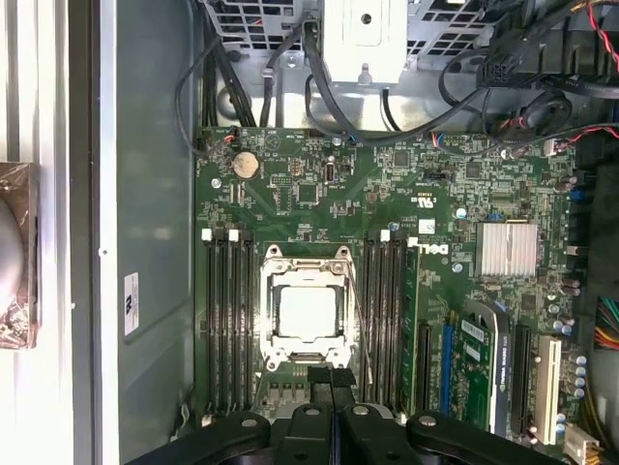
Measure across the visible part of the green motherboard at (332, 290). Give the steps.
Physical size ≈ 31.1 cm
Edges: (195, 286), (571, 297)
Size in the image = √((571 - 195)² + (297 - 286)²) = 376 px
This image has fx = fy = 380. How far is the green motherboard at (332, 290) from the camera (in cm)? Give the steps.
Distance from the camera = focal length · physical size / size in the image = 380 · 31.1 / 376 = 31.4 cm
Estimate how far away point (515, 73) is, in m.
0.232
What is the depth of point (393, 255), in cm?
30.6
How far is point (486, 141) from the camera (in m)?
0.309
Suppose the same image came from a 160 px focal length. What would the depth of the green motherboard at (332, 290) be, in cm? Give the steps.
Distance from the camera = focal length · physical size / size in the image = 160 · 31.1 / 376 = 13.2 cm
